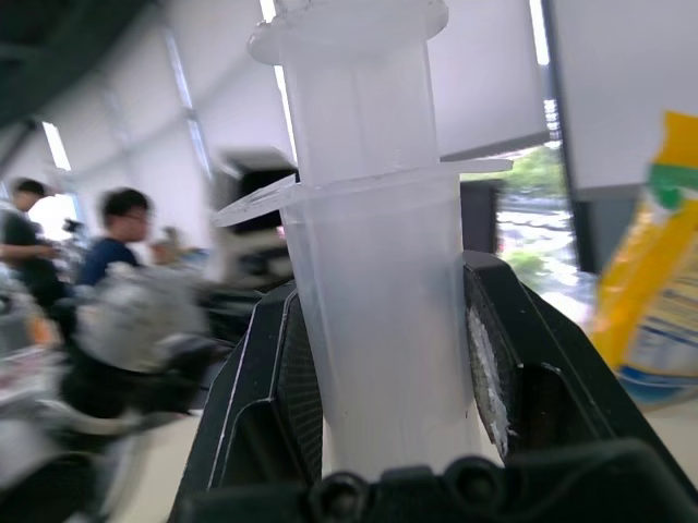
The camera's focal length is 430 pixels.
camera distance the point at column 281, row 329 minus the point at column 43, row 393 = -0.217 meters
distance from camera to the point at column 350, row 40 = 0.073 meters
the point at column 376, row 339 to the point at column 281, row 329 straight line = 0.018 meters
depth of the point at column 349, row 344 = 0.080 meters
